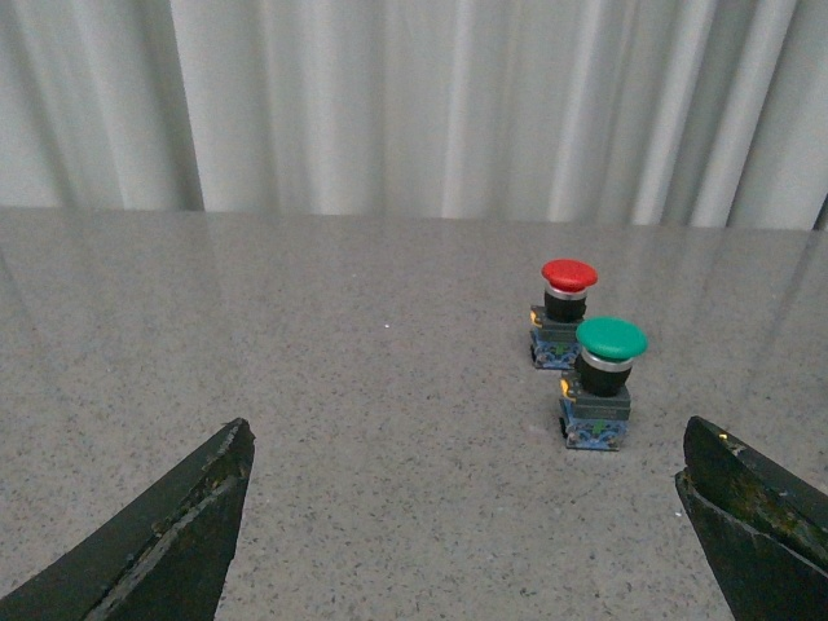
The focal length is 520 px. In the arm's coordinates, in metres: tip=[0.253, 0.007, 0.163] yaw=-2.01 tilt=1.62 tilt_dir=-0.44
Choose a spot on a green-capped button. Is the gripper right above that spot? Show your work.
Green-capped button: pixel (608, 337)
Spot straight below the gripper: below the picture
Error right in the picture ≈ 0.097 m
Error up in the picture ≈ 0.155 m
Picture right, in the arm's axes = (cos(yaw), sin(yaw)) = (cos(-2.01), sin(-2.01)) = (-0.425, -0.905)
Picture up, in the arm's axes = (-sin(yaw), cos(yaw)) = (0.905, -0.425)
Move = error right × picture right + error up × picture up = 0.097 × (-0.425, -0.905) + 0.155 × (0.905, -0.425) = (0.099, -0.154) m
Goal = tip + move = (0.253, 0.007) + (0.099, -0.154) = (0.352, -0.147) m
Distance to move = √(0.099² + (-0.154)²) = 0.183 m
Lined up (within 0.02 m)? 0.183 ≥ 0.02, so no
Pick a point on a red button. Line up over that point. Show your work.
Red button: pixel (567, 274)
Spot straight below the gripper: below the picture
Error right in the picture ≈ 0.100 m
Error up in the picture ≈ 0.245 m
Picture right, in the arm's axes = (cos(yaw), sin(yaw)) = (cos(-2.01), sin(-2.01)) = (-0.425, -0.905)
Picture up, in the arm's axes = (-sin(yaw), cos(yaw)) = (0.905, -0.425)
Move = error right × picture right + error up × picture up = 0.100 × (-0.425, -0.905) + 0.245 × (0.905, -0.425) = (0.179, -0.195) m
Goal = tip + move = (0.253, 0.007) + (0.179, -0.195) = (0.432, -0.188) m
Distance to move = √(0.179² + (-0.195)²) = 0.265 m
Lined up already (within 0.02 m)? 0.265 ≥ 0.02, so no
